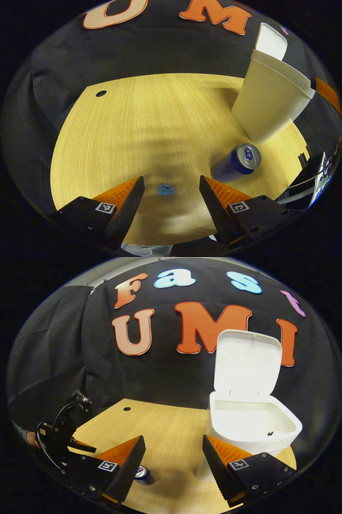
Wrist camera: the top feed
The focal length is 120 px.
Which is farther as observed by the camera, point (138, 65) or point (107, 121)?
point (138, 65)

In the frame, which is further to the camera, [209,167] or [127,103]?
[127,103]

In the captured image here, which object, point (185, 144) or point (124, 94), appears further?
point (124, 94)

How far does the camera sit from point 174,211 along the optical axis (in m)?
0.159

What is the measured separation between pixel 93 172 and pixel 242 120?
1.391 ft

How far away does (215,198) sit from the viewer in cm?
8.3

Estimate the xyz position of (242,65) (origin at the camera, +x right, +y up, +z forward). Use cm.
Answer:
(41.9, 42.1, 47.0)

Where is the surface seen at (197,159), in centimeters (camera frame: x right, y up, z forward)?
(5.7, -7.5, 23.3)

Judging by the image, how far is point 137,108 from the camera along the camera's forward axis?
325 millimetres

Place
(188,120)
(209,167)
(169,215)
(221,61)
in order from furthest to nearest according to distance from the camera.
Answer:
(221,61) > (188,120) > (209,167) > (169,215)

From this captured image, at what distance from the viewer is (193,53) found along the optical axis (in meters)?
0.399

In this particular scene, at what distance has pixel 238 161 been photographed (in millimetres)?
140

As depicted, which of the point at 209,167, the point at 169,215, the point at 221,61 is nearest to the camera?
the point at 169,215

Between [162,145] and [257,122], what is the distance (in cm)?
25.6

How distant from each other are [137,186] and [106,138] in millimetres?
186

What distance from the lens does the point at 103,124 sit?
0.277 metres

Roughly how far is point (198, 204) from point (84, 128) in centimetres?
35.8

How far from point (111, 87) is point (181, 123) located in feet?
1.126

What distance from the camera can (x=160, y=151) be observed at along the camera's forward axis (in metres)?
0.242

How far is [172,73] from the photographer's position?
0.494 metres

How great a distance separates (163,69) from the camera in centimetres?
46.3

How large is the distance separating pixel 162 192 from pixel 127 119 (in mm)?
223

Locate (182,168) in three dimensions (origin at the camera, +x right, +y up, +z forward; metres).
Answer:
(0.023, -0.092, 0.218)
